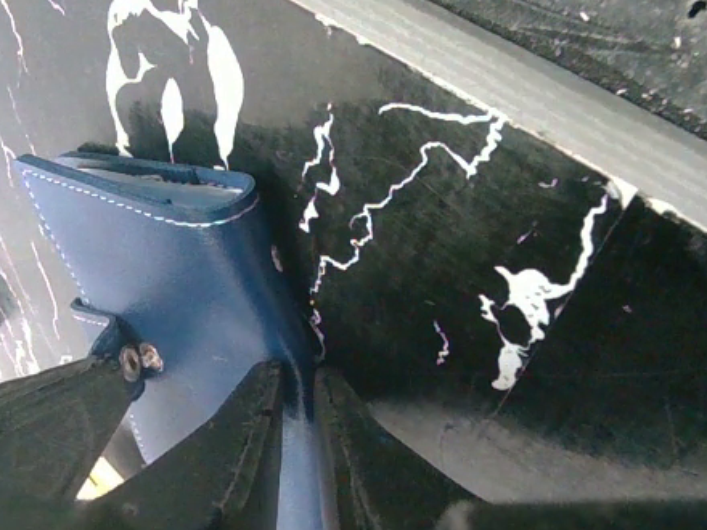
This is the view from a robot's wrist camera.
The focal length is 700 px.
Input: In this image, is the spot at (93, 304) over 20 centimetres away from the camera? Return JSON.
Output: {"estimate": false}
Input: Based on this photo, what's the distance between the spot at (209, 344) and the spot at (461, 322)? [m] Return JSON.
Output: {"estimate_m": 0.062}
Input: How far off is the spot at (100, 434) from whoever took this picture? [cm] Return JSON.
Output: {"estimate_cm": 16.2}
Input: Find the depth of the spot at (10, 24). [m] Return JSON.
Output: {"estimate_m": 0.163}
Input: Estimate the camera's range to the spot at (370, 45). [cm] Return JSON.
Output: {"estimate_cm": 9.8}
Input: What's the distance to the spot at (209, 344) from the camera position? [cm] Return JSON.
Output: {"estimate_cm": 15.0}
